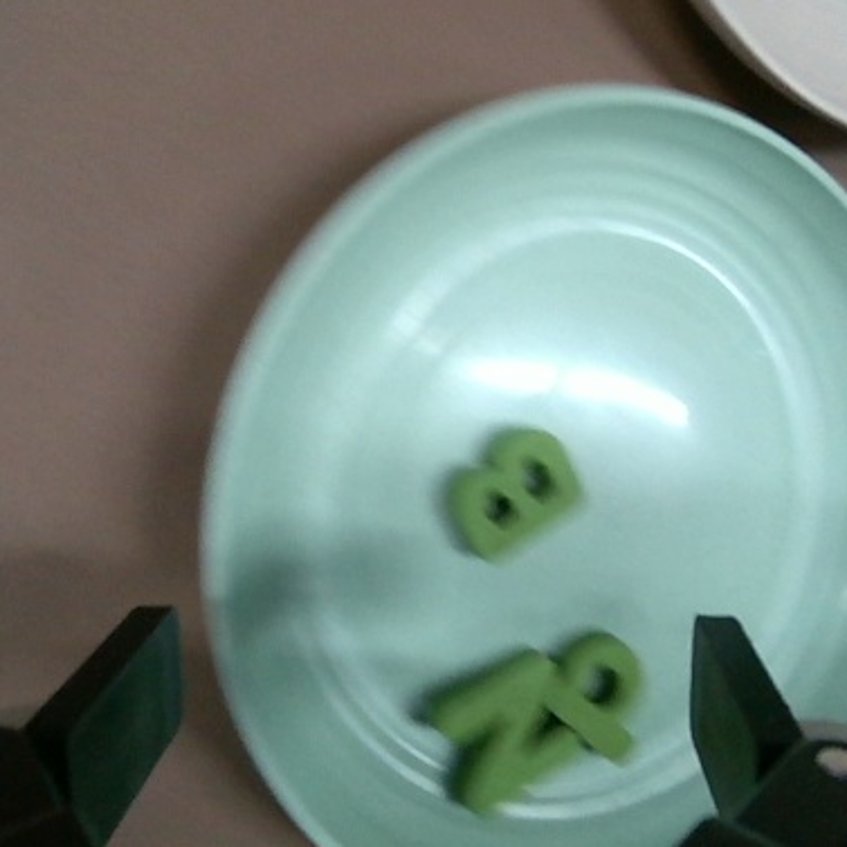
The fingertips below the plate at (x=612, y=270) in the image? yes
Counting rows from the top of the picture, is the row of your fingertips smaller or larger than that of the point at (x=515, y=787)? smaller
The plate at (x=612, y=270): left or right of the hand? right
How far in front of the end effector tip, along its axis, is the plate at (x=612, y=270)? 67 mm
